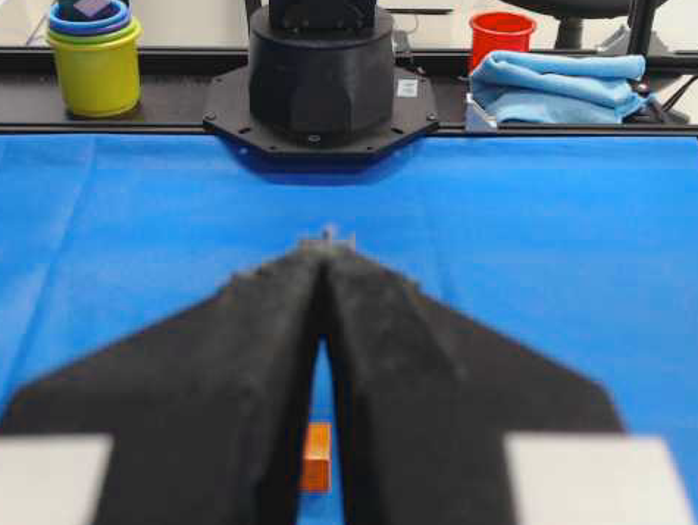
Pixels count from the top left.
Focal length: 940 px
<question>which one closer to camera, the point at (423, 124) or the point at (435, 34)?</question>
<answer>point at (423, 124)</answer>
<question>Determine the distance from the point at (423, 124) to the point at (182, 61). Answer in inches.</question>
<answer>10.3</answer>
<question>Depth reading at the point at (404, 141)? Answer in inches.</question>
<answer>28.5</answer>
<question>Need the closer of the point at (310, 94) and the point at (535, 280) to the camera.</question>
<answer>point at (535, 280)</answer>
<question>What is the true 3D distance from the point at (310, 94) to the point at (535, 280)? Answer in inches.</question>
<answer>8.7</answer>
<question>The point at (404, 141) from the point at (435, 34), distance? Answer in inches.</question>
<answer>35.0</answer>
<question>what is distance of the point at (447, 80) to the camera
Answer in inches.</question>
<answer>34.1</answer>
